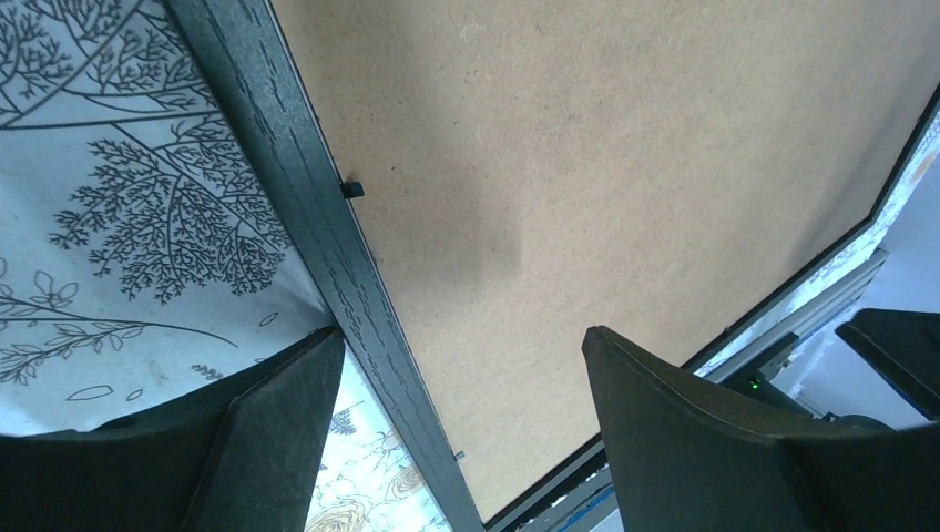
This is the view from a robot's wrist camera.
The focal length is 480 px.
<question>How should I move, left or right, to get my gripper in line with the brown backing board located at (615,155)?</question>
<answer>Right.</answer>
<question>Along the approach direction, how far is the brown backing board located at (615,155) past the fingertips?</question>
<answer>6.0 cm.</answer>
